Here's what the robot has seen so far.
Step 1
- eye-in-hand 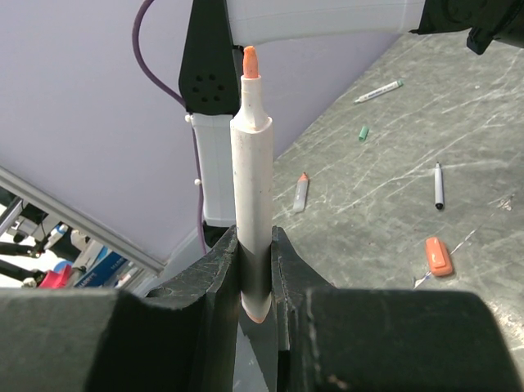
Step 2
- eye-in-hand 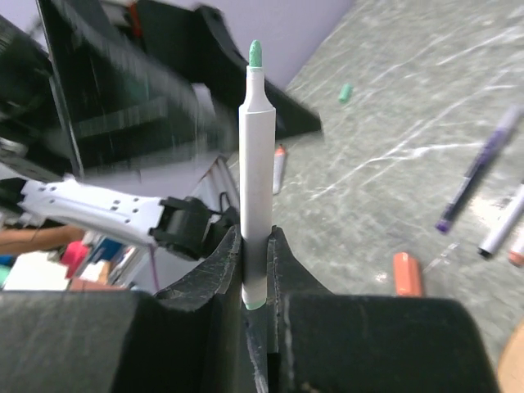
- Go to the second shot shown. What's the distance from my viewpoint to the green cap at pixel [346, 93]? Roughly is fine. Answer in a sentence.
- From where the picture was taken, the green cap at pixel [346, 93] is about 53cm away.
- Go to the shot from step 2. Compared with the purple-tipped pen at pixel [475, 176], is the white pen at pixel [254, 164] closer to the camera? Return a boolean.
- True
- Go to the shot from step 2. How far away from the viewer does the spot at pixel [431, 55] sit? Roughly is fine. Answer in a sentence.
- The range from the camera to the spot at pixel [431, 55] is 43cm.
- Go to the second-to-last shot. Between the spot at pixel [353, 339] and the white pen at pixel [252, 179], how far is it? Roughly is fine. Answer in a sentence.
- Between the white pen at pixel [252, 179] and the spot at pixel [353, 339], the distance is 7cm.
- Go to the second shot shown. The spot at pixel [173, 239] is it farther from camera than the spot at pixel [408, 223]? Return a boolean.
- True
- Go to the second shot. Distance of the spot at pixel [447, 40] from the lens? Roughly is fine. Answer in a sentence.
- In camera coordinates, the spot at pixel [447, 40] has a depth of 42cm.
